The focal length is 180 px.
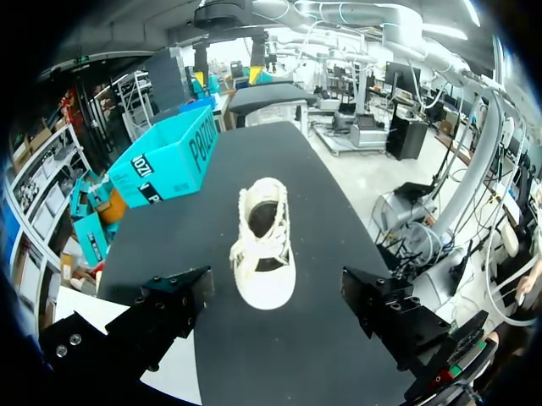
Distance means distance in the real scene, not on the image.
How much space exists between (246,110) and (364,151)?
149.9 cm

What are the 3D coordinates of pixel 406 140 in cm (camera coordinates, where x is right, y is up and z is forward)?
(151.9, 79.5, 158.4)

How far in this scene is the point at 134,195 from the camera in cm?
42.3

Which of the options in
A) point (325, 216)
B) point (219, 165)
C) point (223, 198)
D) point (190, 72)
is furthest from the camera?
point (190, 72)

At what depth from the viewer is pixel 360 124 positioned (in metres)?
1.705

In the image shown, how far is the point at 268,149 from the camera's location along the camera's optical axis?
0.594 metres

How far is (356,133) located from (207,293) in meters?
2.138

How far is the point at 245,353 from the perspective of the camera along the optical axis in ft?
0.654

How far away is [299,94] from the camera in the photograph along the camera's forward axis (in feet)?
4.400

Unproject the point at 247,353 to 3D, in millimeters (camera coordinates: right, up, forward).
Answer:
(-43, -216, 200)

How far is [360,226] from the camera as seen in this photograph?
0.343m

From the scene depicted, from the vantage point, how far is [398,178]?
1571mm

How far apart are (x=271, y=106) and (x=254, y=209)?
48.29 inches

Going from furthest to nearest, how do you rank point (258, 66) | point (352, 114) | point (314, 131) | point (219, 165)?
point (314, 131)
point (352, 114)
point (219, 165)
point (258, 66)

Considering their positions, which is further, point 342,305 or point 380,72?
point 380,72

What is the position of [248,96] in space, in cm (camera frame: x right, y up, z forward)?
(-26.4, 105.9, 144.5)

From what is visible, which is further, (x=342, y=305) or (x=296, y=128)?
(x=296, y=128)

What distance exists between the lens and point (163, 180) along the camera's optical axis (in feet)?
1.352

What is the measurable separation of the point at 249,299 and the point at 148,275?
0.806 ft

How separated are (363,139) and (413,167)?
75.4 centimetres

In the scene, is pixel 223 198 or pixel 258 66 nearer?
pixel 258 66

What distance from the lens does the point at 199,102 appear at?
1.261 metres

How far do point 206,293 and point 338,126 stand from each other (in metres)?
2.504
